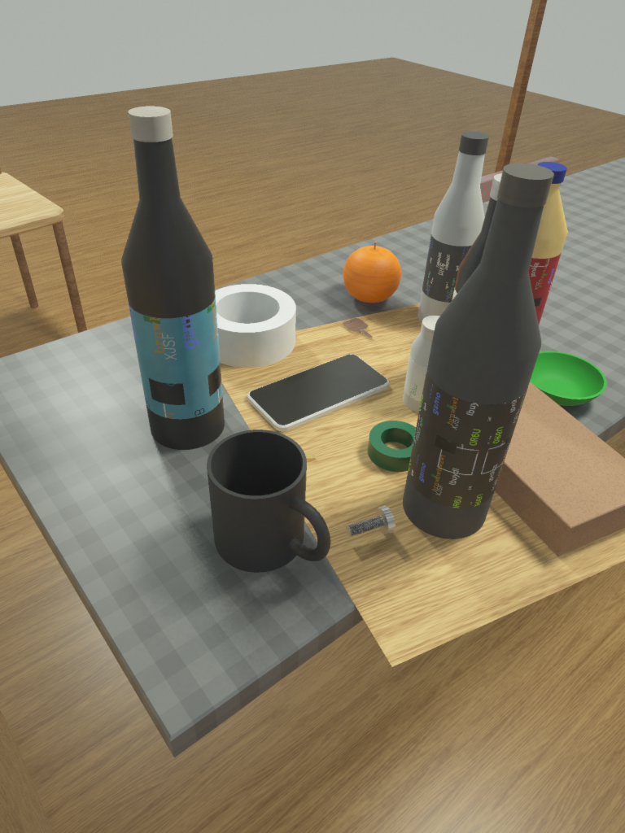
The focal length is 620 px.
1. Find the depth of the key seen at column 356, row 327.
Approx. 80 centimetres
2. I wonder if the box seen at column 561, row 477 is further away from the camera than the bottle seen at column 479, row 369. Yes or no?
Yes
3. Tell me how far it is between pixel column 142, row 359 and the box seen at column 561, row 477.
Approx. 39 centimetres
4. How much distance separates the camera from pixel column 268, row 472?
Approx. 54 centimetres
